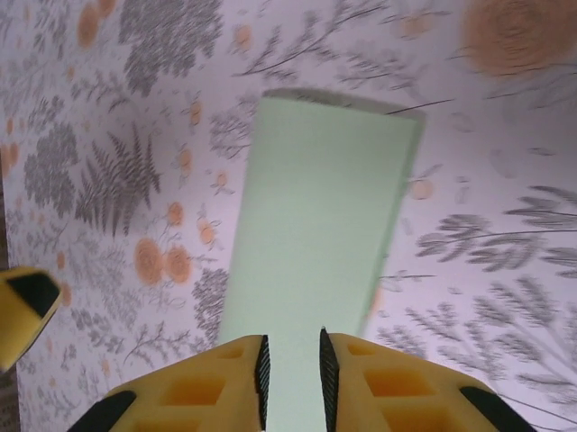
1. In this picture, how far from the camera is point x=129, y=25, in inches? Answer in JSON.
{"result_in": 11.7}
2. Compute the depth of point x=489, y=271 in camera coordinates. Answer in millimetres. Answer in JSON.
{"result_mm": 150}
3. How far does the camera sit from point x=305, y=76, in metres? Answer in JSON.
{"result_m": 0.198}
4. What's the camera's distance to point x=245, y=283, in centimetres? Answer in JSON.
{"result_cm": 23.4}
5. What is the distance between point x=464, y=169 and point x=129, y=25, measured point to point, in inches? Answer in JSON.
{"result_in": 11.6}
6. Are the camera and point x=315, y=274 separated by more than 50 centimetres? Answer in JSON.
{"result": false}
